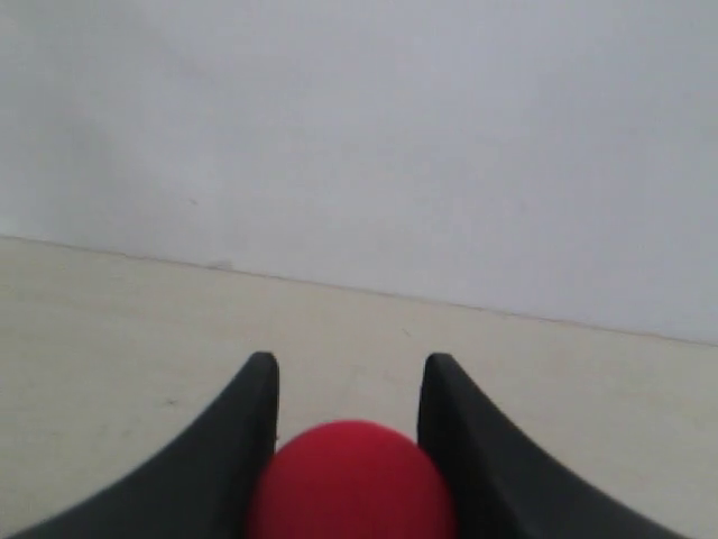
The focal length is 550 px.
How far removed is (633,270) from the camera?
14.60 inches

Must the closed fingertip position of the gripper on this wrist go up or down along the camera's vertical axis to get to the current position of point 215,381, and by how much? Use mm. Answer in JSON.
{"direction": "down", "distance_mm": 56}

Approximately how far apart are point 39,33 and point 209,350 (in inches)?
8.90

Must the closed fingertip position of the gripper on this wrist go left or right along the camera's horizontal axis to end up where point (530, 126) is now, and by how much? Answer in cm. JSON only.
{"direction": "right", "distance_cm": 10.2}

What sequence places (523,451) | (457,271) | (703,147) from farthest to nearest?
1. (457,271)
2. (703,147)
3. (523,451)

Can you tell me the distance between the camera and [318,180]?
37.7 cm

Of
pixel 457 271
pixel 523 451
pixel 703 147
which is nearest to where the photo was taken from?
pixel 523 451

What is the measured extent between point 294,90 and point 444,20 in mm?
98

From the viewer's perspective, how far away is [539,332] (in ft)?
1.287

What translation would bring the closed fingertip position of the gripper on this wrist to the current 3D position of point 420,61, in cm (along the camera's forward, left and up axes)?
(19.3, -3.6, 13.6)

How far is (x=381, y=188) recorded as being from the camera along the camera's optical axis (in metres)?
0.372

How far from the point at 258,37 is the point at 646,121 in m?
0.224

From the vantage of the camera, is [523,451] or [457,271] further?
[457,271]

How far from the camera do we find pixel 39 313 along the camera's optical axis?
40.5 centimetres

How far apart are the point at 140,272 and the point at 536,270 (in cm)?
30.2

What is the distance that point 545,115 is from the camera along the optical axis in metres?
0.320

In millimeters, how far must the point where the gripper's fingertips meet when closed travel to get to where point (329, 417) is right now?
233

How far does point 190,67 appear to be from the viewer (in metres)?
0.341

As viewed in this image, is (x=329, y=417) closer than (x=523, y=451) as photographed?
No

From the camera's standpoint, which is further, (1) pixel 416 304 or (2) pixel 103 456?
(1) pixel 416 304

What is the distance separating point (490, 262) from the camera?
1.284 ft

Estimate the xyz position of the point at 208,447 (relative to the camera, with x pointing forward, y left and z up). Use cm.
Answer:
(8.0, 2.1, -2.9)

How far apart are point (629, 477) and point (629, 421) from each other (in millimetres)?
38

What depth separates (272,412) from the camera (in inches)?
4.26

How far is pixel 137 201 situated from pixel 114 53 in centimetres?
11.6

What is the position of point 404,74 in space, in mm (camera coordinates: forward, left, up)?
(320, -27, 99)

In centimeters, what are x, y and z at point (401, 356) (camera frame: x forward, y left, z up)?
(37.7, -3.0, -7.6)
